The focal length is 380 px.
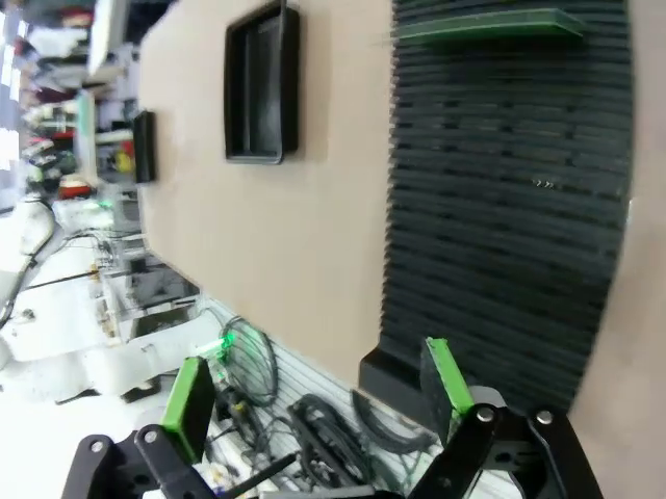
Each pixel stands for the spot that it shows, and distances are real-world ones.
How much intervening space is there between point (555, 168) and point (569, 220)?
0.03m

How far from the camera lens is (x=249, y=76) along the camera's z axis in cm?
44.7

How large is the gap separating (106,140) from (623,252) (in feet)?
8.35

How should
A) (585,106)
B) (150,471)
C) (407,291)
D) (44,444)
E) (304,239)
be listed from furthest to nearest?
(44,444), (304,239), (407,291), (585,106), (150,471)

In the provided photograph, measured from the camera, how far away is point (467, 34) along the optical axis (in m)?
0.21

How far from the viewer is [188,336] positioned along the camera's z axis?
941 mm

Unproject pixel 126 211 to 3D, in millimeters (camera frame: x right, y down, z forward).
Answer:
(-1386, -314, 2246)

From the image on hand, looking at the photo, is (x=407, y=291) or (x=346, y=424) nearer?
(x=407, y=291)

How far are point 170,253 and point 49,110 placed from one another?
3284 millimetres

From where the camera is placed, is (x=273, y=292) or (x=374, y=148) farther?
(x=273, y=292)

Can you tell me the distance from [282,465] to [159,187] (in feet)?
2.21

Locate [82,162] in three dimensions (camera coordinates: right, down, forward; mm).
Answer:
(-1770, -675, 2186)

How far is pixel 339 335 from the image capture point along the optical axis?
41.5 centimetres

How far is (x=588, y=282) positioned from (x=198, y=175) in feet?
1.97

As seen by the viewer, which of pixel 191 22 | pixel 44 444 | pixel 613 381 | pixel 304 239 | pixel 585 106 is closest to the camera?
pixel 585 106

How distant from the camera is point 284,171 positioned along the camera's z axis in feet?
1.41

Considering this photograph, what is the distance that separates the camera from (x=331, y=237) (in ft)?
1.29

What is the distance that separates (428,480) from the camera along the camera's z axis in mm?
72

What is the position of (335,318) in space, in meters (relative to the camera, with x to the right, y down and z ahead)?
(0.002, 0.067, 0.413)

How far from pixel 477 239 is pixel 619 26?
0.573 ft

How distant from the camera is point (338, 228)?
38.2 centimetres

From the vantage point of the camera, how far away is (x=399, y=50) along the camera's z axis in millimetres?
259

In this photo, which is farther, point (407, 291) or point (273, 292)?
point (273, 292)
